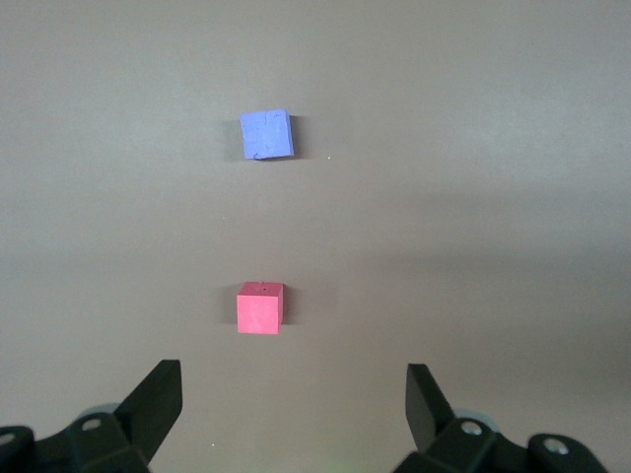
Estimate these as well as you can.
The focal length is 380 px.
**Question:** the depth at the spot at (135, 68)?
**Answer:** approx. 54.5 cm

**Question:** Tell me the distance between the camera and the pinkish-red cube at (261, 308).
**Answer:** approx. 55.3 cm

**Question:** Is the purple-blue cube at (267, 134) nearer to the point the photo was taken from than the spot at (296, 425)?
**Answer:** yes

